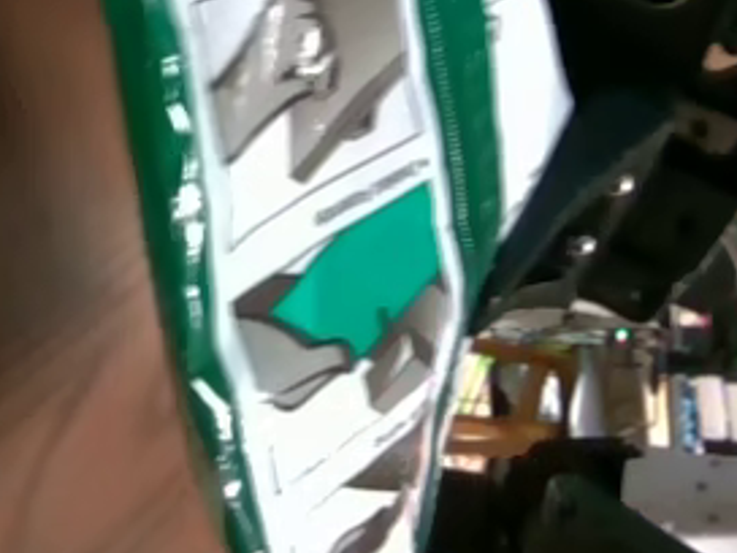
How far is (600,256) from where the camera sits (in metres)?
0.271

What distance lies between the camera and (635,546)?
8.4 centimetres

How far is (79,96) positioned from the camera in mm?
321

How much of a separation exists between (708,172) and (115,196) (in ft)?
0.689

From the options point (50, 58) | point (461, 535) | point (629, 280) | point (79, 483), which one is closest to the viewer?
point (629, 280)

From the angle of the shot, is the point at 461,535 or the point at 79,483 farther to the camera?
the point at 461,535

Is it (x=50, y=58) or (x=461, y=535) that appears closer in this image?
(x=50, y=58)

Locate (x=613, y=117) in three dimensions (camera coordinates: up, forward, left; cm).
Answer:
(4.0, 23.2, -5.9)

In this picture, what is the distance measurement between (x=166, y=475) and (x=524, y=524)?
22.0 centimetres

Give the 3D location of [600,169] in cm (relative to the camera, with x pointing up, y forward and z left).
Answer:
(2.6, 22.4, -5.4)

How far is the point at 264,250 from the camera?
133 millimetres

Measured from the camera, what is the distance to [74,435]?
32.5 cm

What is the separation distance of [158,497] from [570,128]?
0.247m

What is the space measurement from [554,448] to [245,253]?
432mm

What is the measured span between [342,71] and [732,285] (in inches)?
10.30

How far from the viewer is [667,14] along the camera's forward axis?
0.235 meters

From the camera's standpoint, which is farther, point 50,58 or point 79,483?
point 79,483

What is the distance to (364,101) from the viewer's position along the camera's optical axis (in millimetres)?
144

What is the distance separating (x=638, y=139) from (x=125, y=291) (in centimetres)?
20.9

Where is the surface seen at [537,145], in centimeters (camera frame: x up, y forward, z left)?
(3.0, 21.1, -3.7)

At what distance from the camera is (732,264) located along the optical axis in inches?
13.92

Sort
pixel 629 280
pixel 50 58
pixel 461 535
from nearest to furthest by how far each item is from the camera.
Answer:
pixel 629 280, pixel 50 58, pixel 461 535

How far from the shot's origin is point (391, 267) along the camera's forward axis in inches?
6.34
